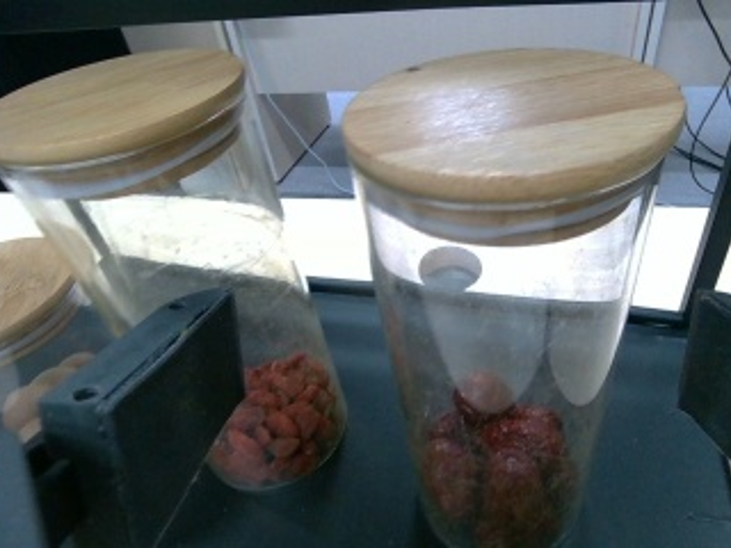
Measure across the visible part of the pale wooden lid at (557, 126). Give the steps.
Actual size ≈ 6.2 cm
Edges: (343, 126), (679, 126)
Apparent size = 679 − 343 = 336 px
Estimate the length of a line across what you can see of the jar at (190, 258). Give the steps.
Actual size ≈ 6.3 cm
Edges: (107, 320), (275, 197)
Apparent size = √((275 − 107)² + (320 − 197)²) = 208 px
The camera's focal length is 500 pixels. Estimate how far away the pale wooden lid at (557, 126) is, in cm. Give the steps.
Depth = focal length × actual size ÷ apparent size = 500 × 6.2 ÷ 336 = 9.2 cm
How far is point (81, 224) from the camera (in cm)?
12.4
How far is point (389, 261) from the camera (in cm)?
10.4
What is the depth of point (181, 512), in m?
0.204
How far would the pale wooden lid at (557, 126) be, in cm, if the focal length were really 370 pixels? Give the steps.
Depth = focal length × actual size ÷ apparent size = 370 × 6.2 ÷ 336 = 6.8 cm
